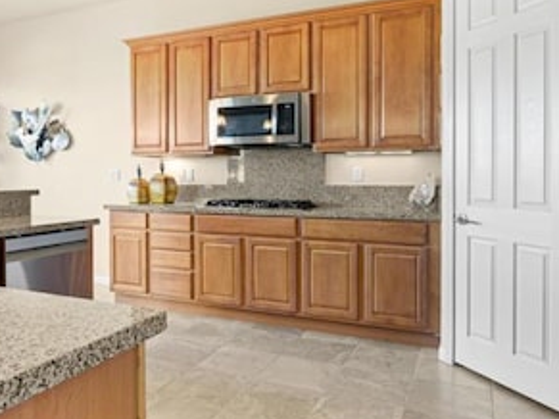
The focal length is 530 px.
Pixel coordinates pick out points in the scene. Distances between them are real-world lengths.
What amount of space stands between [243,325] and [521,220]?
2.11 meters

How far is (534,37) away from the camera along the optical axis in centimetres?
260

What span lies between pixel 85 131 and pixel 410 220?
347 cm

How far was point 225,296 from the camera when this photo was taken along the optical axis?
4104 millimetres

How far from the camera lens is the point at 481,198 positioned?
2.96 meters

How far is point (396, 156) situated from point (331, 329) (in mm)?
1380

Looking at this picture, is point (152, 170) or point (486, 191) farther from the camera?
point (152, 170)

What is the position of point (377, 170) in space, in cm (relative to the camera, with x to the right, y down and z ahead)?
(74, -32, 416)

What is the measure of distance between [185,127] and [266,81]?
2.75 feet

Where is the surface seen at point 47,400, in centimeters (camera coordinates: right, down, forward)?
(-36, 29, 80)

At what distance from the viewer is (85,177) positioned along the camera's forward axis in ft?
17.4

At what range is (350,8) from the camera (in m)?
3.80

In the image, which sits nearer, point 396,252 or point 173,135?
point 396,252

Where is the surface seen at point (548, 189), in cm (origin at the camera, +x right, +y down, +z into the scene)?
(125, -10, 260)

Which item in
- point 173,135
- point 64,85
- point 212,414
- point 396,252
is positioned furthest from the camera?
point 64,85

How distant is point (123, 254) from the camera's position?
4.50 metres

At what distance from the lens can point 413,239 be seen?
3.50 meters

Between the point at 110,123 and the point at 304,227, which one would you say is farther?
the point at 110,123

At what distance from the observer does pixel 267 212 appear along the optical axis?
3.90m

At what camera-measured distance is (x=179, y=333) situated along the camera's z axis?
149 inches

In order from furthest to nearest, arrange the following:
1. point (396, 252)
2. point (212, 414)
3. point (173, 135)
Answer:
point (173, 135), point (396, 252), point (212, 414)

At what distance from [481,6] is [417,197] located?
4.73 feet

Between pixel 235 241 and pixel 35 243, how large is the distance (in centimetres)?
162
